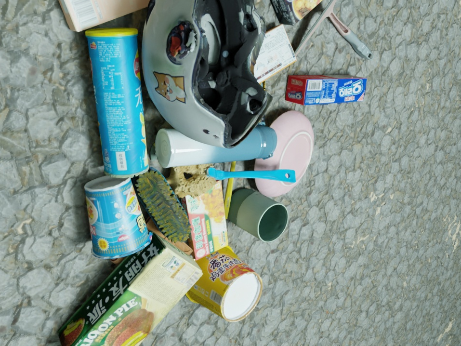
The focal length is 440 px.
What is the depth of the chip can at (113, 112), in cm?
65.2
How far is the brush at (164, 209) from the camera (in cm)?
75.1
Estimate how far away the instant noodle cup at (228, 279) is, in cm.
89.8
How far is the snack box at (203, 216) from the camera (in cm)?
85.3
